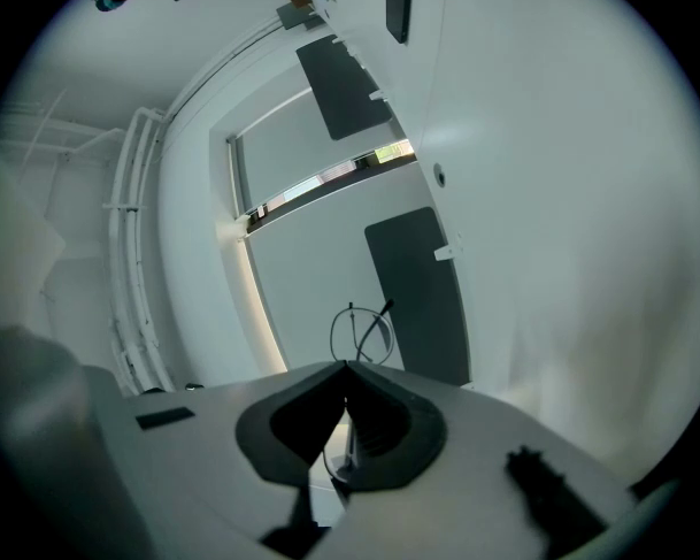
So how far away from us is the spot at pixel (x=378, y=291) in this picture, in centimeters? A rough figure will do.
74 cm, roughly.

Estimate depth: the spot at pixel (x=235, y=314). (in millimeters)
About 799 mm.

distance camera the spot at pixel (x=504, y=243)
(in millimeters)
It's about 222 mm away.

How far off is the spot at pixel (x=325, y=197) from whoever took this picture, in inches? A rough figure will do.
About 30 in from the camera.

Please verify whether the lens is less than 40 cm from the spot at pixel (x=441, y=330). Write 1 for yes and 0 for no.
0

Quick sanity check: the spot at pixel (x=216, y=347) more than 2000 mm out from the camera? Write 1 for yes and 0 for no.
0

